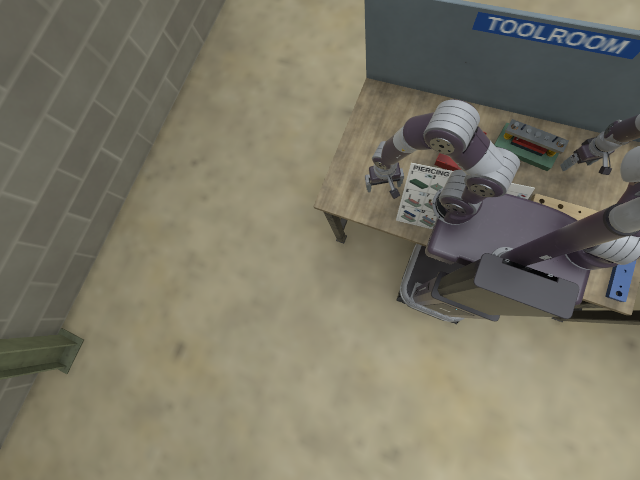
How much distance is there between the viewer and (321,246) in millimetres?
2273

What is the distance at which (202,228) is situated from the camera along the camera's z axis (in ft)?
8.024

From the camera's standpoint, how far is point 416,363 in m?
2.021

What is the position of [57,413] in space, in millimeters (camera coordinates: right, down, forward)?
(-1872, 1237, 2315)

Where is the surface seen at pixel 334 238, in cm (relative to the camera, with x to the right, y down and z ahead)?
(10.1, -1.0, 227.1)

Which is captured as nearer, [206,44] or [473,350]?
[473,350]

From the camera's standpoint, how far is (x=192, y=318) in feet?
7.574

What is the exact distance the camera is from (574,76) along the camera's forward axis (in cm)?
116.6

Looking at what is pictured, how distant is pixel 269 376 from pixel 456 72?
1997 millimetres

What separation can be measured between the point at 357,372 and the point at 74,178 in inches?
88.69

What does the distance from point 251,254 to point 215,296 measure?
15.40 inches

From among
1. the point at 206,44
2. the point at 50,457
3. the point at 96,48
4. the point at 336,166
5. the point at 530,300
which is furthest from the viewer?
the point at 206,44

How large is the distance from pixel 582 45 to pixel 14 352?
3.243 m

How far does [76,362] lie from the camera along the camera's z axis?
237.5cm

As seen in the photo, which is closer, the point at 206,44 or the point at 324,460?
the point at 324,460

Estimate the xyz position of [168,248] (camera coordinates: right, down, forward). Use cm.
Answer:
(-114.5, 6.4, 245.4)

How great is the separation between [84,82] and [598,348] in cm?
347.7

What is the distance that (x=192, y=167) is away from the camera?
257.2 cm

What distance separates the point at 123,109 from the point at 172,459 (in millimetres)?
2418

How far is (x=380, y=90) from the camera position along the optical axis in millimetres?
1566

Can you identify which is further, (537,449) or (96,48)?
(96,48)

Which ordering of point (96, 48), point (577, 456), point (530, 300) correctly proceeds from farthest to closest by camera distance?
point (96, 48), point (577, 456), point (530, 300)

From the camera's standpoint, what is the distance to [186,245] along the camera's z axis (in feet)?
7.994
